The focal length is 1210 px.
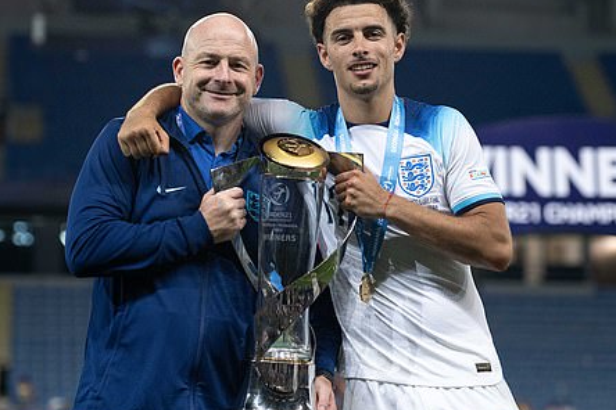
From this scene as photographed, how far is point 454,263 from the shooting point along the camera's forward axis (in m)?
3.40

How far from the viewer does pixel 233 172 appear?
3.23 m

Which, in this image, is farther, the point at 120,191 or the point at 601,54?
the point at 601,54

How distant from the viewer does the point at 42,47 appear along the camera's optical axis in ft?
81.8

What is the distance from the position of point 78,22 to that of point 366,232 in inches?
904

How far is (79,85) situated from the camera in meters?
25.8

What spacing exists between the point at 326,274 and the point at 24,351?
19.7 m

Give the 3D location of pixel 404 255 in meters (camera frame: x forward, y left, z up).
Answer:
(3.38, -0.27, -0.14)

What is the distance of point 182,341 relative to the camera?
318 cm

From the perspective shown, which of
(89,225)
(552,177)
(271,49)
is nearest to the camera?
(89,225)

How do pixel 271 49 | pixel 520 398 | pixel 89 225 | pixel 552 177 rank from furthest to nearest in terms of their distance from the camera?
1. pixel 271 49
2. pixel 520 398
3. pixel 552 177
4. pixel 89 225

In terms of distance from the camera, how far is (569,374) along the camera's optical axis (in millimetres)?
22115

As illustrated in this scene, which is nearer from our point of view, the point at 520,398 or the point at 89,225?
the point at 89,225

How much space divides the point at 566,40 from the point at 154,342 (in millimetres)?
25436

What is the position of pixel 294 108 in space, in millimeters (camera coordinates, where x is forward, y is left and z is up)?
(3638, 40, 291)

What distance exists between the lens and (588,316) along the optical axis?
24.0 meters

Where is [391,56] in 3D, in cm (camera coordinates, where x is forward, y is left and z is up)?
(348, -24, 43)

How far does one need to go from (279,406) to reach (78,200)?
0.76 m

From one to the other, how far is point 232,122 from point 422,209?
0.61m

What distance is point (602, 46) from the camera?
27330 millimetres

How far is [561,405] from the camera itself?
781 inches

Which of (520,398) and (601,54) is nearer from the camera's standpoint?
(520,398)

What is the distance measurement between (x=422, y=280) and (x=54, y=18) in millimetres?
23130
